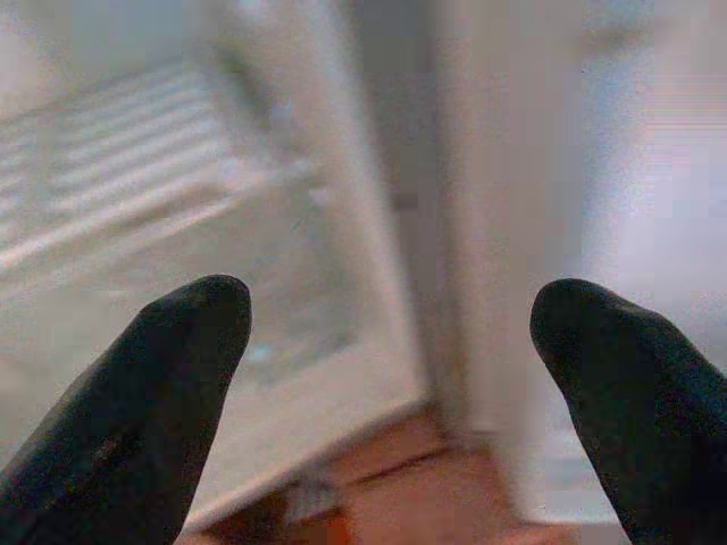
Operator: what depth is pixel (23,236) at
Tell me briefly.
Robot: The camera is separated from pixel (23,236) by 10.4 in.
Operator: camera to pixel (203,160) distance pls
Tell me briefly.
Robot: The scene depth at pixel (203,160) is 11.4 in.
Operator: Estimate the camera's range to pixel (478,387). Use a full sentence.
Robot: Relative to the camera, pixel (478,387) sits at a depth of 12.9 in.
